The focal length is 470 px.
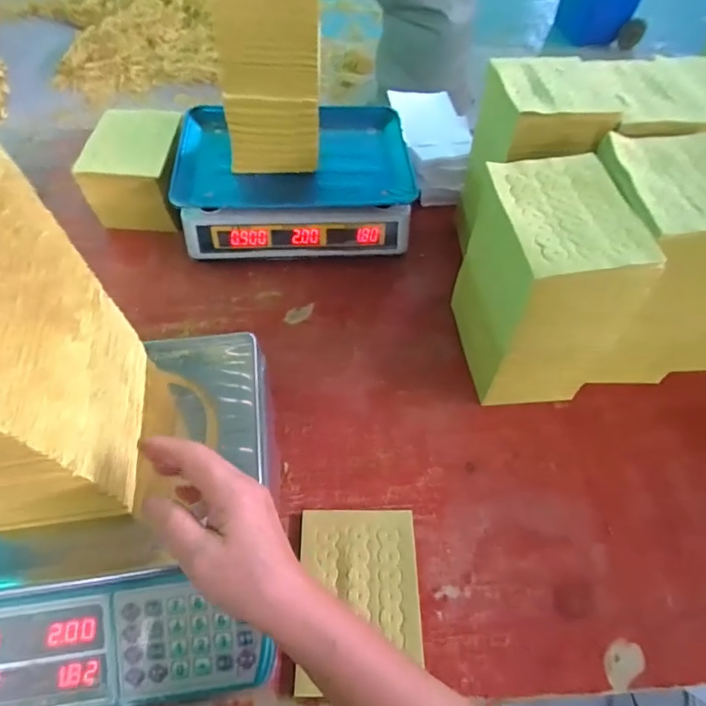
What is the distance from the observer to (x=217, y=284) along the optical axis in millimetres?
684

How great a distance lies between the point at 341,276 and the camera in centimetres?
69.9

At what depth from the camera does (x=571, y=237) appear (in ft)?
1.410

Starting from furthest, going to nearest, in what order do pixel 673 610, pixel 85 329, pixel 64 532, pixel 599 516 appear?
pixel 599 516 → pixel 673 610 → pixel 64 532 → pixel 85 329

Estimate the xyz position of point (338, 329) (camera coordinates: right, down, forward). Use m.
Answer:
(-0.020, -0.032, 0.644)

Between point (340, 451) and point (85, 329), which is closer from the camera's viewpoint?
point (85, 329)

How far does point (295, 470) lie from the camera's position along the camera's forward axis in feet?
1.767

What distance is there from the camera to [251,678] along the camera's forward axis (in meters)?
0.394

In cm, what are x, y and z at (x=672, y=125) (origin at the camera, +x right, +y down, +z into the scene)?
(35.6, -25.4, 52.6)

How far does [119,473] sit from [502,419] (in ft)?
1.390

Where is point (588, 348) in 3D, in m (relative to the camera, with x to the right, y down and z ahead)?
(0.251, -0.005, 0.504)

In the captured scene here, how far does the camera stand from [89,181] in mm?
649

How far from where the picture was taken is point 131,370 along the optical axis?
43.6 cm

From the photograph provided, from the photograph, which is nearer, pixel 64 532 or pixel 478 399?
pixel 64 532

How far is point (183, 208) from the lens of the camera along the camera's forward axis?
63.2cm

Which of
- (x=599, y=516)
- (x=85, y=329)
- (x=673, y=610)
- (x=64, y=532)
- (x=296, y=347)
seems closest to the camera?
(x=85, y=329)

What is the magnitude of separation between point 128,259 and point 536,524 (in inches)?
25.98

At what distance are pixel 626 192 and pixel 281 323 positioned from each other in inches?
16.73

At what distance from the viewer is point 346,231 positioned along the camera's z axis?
66.9 centimetres

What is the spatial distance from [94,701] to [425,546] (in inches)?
12.46

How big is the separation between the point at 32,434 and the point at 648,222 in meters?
0.517

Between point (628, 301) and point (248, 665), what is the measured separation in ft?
1.552

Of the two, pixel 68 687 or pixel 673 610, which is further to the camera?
pixel 673 610
